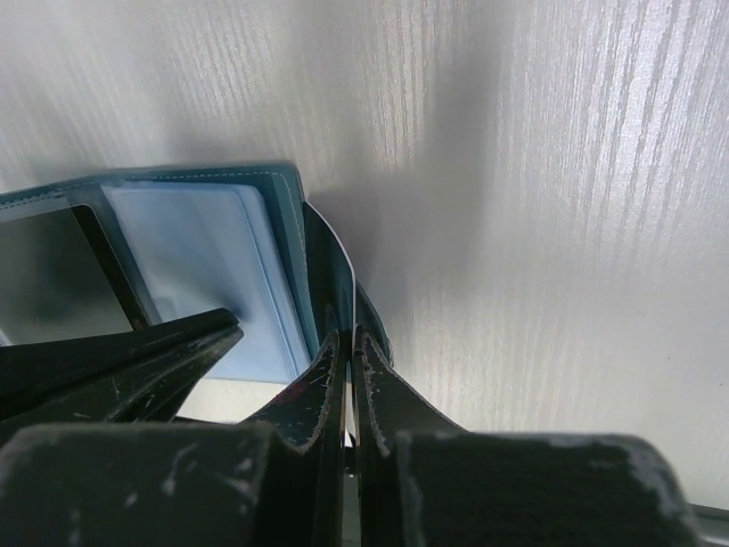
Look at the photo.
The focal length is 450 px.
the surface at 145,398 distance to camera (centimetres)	15.7
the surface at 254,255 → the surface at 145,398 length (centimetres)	6.3
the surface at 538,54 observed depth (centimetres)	11.3
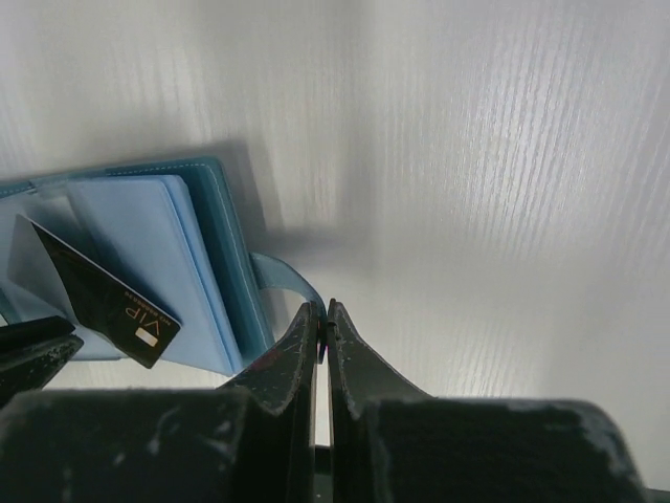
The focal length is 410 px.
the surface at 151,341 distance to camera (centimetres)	19.1
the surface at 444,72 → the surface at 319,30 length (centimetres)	4.7
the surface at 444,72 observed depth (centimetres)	14.5
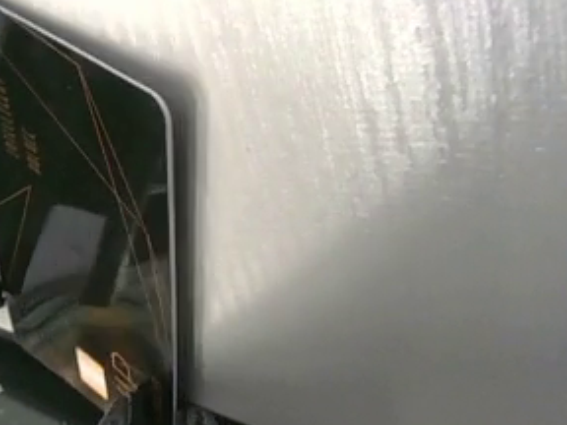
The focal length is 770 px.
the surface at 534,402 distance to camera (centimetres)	8.4
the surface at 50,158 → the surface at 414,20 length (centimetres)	6.7
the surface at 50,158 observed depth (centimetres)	11.8
